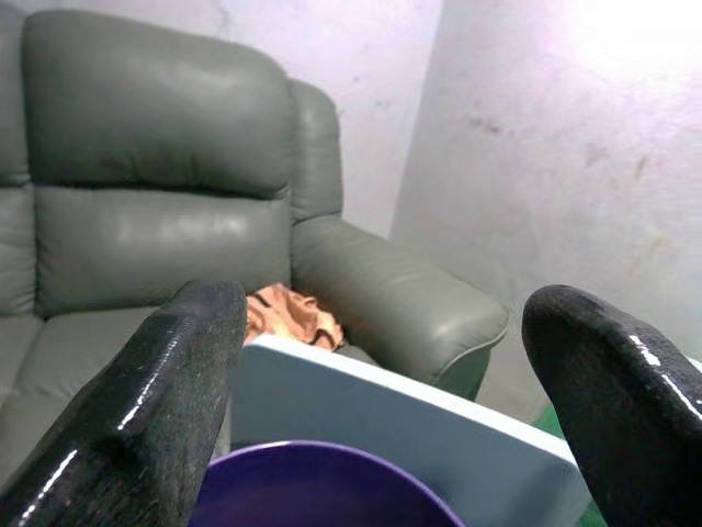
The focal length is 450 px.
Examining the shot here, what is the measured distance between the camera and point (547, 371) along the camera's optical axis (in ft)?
0.304

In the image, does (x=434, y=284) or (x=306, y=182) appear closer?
(x=434, y=284)

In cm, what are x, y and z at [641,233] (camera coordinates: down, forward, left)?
(-6.1, 87.8, -57.5)

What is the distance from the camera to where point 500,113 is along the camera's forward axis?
117.7 centimetres

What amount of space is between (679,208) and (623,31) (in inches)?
15.02

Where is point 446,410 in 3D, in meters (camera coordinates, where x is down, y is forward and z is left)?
(0.138, 0.417, -0.088)

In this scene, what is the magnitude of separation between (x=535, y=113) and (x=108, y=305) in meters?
1.050

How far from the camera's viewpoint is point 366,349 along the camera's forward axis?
32.99 inches

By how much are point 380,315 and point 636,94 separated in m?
0.679

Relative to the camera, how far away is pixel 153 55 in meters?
0.875

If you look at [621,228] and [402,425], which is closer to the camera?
[402,425]

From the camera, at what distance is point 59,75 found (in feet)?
2.686

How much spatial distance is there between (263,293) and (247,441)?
18.05 inches

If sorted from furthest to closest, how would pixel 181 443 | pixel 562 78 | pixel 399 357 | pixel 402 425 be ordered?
pixel 562 78 > pixel 399 357 > pixel 402 425 > pixel 181 443

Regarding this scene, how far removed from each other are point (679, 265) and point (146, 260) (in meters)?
1.020

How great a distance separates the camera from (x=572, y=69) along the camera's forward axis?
3.270 feet

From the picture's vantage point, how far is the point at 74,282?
0.838 meters

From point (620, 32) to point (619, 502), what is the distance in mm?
1103

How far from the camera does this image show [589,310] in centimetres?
8.0

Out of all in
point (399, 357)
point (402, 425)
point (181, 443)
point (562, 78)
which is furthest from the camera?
point (562, 78)

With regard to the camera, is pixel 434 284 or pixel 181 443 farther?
pixel 434 284

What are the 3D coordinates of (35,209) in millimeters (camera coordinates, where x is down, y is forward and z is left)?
(-105, 850, 609)

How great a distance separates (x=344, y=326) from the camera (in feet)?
2.914
